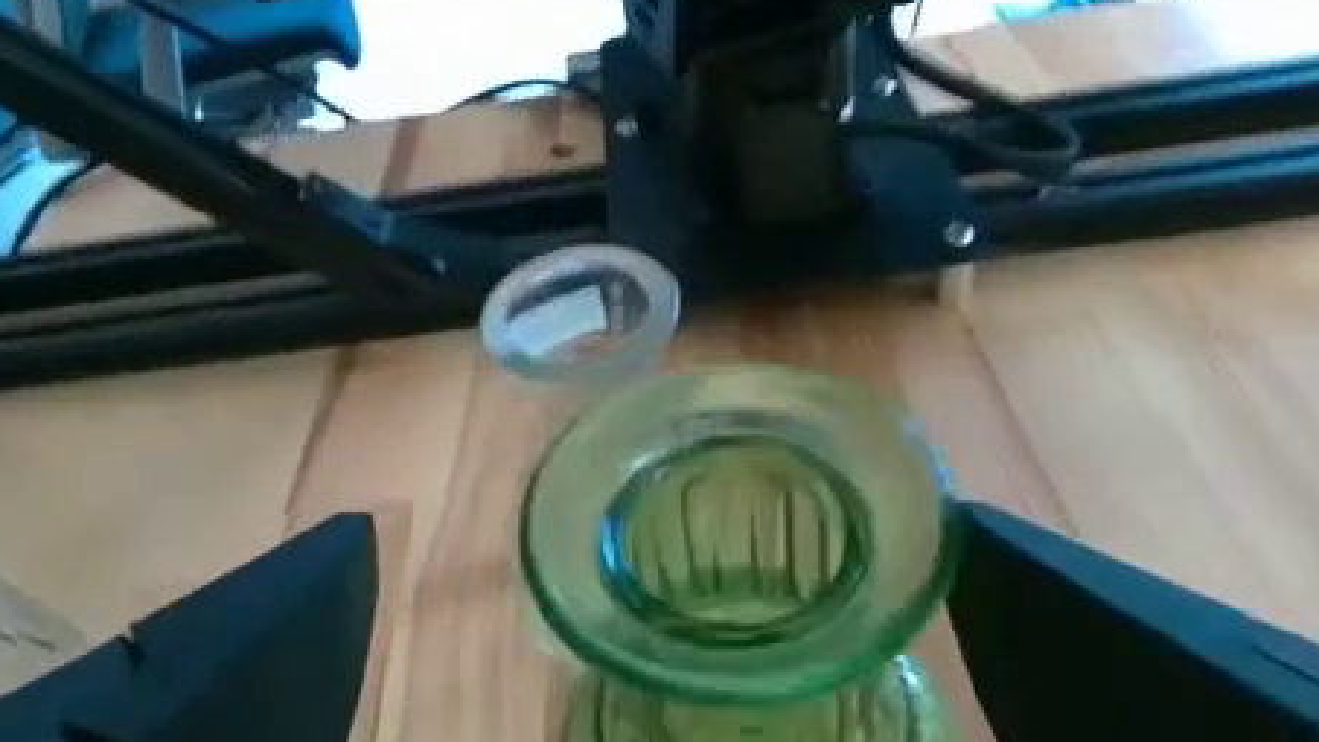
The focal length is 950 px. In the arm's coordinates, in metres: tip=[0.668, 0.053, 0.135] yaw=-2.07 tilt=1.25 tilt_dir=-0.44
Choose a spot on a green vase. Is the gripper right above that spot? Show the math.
Green vase: pixel (732, 539)
Where the gripper would land: (664, 548)
Gap right in the picture ~ 0.007 m
Gap up in the picture ~ -0.003 m
Picture right, in the arm's axes = (cos(yaw), sin(yaw)) = (cos(-2.07), sin(-2.07)) = (-0.479, -0.878)
Picture up, in the arm's axes = (-sin(yaw), cos(yaw)) = (0.878, -0.479)
Move = gap right * picture right + gap up * picture up = 0.007 * (-0.479, -0.878) + (-0.003) * (0.878, -0.479) = (-0.006, -0.005) m
Target = tip + move = (0.668, 0.053) + (-0.006, -0.005) = (0.662, 0.048) m
Length of the move = sqrt((-0.006)**2 + (-0.005)**2) = 0.008 m
Lined up (within 0.02 m)? 0.008 < 0.02, so yes
